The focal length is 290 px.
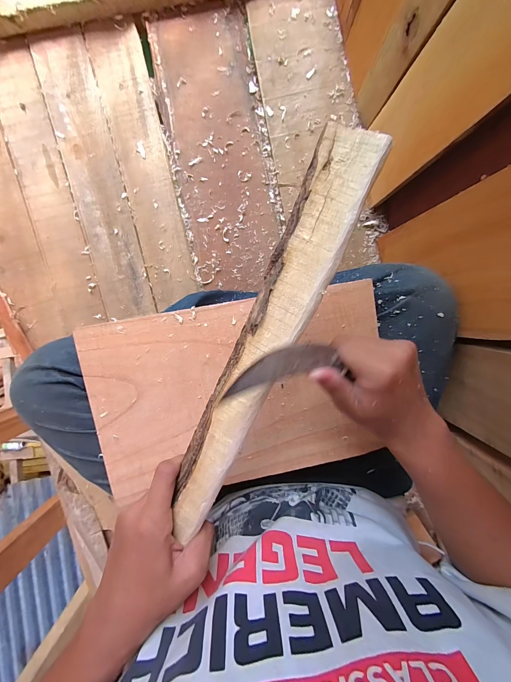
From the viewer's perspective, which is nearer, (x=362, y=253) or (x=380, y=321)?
(x=380, y=321)

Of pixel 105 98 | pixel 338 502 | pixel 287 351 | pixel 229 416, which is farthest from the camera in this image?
pixel 105 98

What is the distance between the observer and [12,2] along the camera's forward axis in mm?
448

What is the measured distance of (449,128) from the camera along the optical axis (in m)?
0.32

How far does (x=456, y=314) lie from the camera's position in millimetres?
353

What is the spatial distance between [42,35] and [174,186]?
317 mm

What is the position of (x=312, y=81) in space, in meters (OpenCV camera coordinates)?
(0.098, -0.444, 0.498)

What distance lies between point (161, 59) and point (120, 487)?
2.182ft

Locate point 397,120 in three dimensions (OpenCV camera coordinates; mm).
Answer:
(198, -307, 406)

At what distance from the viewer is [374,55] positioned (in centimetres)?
41.6

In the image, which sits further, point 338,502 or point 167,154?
point 167,154

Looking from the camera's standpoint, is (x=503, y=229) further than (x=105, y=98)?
No

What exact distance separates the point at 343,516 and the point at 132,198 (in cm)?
58.7

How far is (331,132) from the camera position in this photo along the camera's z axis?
7.22 inches

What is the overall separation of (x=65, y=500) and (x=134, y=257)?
1.597ft

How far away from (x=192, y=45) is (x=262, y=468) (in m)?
0.68

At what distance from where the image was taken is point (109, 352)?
1.026 feet

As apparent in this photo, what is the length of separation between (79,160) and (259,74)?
13.55 inches

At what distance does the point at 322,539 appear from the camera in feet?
0.97

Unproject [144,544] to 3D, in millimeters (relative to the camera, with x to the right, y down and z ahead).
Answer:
(-86, 156, 223)

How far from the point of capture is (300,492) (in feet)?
1.14

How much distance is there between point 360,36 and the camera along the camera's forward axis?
1.449 ft

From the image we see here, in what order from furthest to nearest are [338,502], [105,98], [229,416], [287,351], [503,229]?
1. [105,98]
2. [338,502]
3. [503,229]
4. [229,416]
5. [287,351]
